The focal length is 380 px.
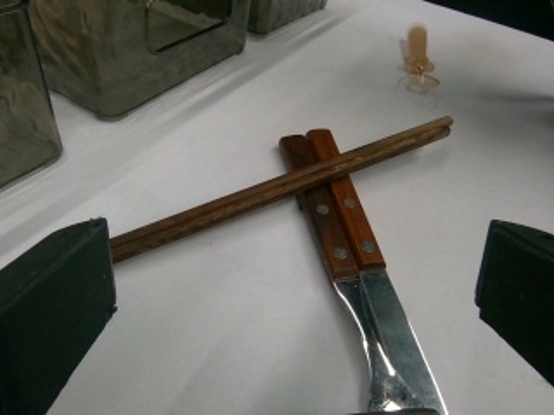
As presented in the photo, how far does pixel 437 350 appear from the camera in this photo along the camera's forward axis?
0.158 metres

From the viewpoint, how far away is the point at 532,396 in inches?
5.99

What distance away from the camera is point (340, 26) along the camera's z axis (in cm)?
38.8

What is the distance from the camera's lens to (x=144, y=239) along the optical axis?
15.8 centimetres

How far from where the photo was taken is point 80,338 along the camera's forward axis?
0.067 meters

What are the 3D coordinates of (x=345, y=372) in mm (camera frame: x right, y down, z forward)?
(26, 63, 144)

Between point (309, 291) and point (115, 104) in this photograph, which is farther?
point (115, 104)

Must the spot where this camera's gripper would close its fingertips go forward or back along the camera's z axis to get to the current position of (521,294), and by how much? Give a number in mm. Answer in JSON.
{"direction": "back", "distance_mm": 36}

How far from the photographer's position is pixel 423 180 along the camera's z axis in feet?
0.775

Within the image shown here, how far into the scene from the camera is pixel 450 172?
0.248m

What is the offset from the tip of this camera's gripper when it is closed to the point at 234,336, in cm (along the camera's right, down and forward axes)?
(-2.1, 4.3, 3.2)

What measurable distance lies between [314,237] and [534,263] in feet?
0.385

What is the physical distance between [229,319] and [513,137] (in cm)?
26.5

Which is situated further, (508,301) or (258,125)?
(258,125)

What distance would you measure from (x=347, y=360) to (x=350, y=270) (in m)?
0.037

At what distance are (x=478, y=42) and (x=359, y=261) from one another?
1.248ft

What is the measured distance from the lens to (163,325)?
0.143 metres

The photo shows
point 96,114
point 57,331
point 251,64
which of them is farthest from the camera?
point 251,64

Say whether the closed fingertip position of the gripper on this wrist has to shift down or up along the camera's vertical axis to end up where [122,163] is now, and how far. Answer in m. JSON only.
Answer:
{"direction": "up", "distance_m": 0.031}

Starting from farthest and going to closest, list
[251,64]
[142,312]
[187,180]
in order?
[251,64]
[187,180]
[142,312]

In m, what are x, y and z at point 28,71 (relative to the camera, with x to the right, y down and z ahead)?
(-0.105, -0.057, 0.153)

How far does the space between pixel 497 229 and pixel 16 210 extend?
18.5 centimetres

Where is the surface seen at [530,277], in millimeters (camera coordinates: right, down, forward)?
(50, 14, 76)

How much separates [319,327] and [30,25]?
169mm

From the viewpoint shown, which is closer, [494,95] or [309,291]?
[309,291]

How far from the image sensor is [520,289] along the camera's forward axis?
7.9cm

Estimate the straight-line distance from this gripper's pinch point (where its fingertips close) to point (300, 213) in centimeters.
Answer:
8.3
